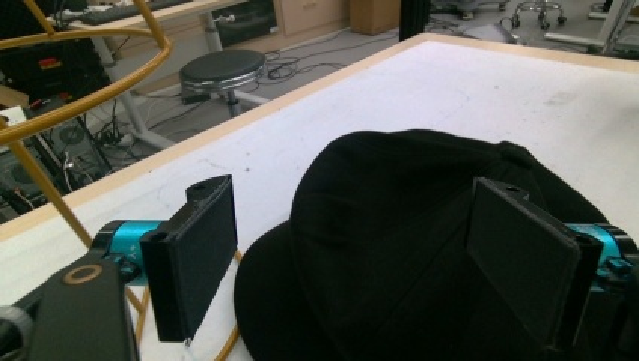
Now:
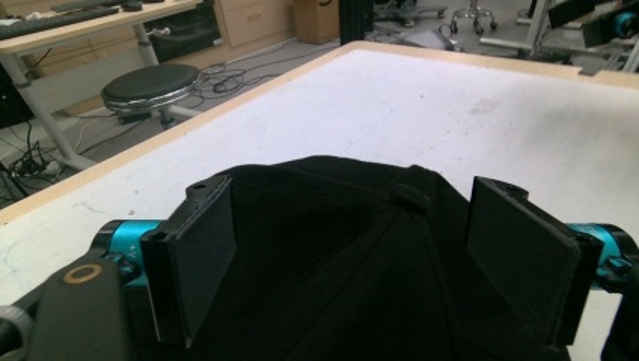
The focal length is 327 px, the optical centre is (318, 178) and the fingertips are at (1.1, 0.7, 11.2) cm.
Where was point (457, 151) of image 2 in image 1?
[534, 137]
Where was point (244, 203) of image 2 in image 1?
[366, 161]
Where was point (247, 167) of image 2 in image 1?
[365, 133]
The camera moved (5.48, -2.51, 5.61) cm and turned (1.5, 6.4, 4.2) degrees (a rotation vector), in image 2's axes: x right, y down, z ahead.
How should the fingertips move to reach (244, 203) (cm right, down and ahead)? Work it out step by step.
Match in image 1: (366, 161)
Lens distortion: small
With the camera's turn undone = (366, 161) rotated by (-1.5, -6.4, -4.2) degrees = (328, 168)
Shift in x = 328 − 244 = 84 px
Pixels from centre = 328 − 318 = 10 px
Depth = (focal length × move right − pixels from centre × move ahead) / shift = (327 × 5.48 − 10 × 5.61) / 84 = (1791.96 − 56.1) / 84 = 1735.86 / 84 = 20.7 cm
Right of the camera = (x − centre x) × depth / focal length = (244 − 318) × 20.7 / 327 = -4.7 cm
Down from the camera = (y − centre y) × depth / focal length = (203 − 178) × 20.7 / 327 = 1.6 cm
Offset = (right, down, depth) − fingertips = (-4.7, 1.6, 20.7) − (1.1, 0.7, 11.2) = (-5.8, 0.9, 9.5) cm
Would closing now pinch that exact spot? no
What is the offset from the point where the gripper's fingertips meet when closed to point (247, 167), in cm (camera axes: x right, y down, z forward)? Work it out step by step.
Match in image 1: (365, 133)
Lens distortion: small
With the camera's turn undone = (365, 133) rotated by (-1.5, -6.4, -4.2) degrees = (325, 140)
Shift in x = 325 − 247 = 78 px
Pixels from centre = 325 − 318 = 7 px
Depth = (focal length × move right − pixels from centre × move ahead) / shift = (327 × 5.48 − 7 × 5.61) / 78 = (1791.96 − 39.27) / 78 = 1752.69 / 78 = 22.5 cm
Right of the camera = (x − centre x) × depth / focal length = (247 − 318) × 22.5 / 327 = -4.9 cm
Down from the camera = (y − centre y) × depth / focal length = (167 − 178) × 22.5 / 327 = -0.8 cm
Offset = (right, down, depth) − fingertips = (-4.9, -0.8, 22.5) − (1.1, 0.7, 11.2) = (-6.0, -1.5, 11.3) cm
Would closing now pinch that exact spot? no
